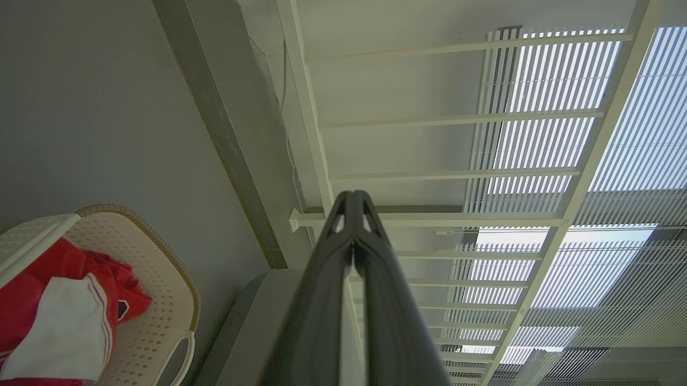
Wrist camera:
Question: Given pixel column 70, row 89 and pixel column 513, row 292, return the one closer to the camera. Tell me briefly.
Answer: Should be pixel column 70, row 89.

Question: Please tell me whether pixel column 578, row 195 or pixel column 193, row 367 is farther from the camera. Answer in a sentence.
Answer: Pixel column 578, row 195, it's more distant.

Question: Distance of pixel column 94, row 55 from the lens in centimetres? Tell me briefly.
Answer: Around 40.4 cm.

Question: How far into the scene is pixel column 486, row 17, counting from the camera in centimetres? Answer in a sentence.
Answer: It's roughly 74.5 cm from the lens.

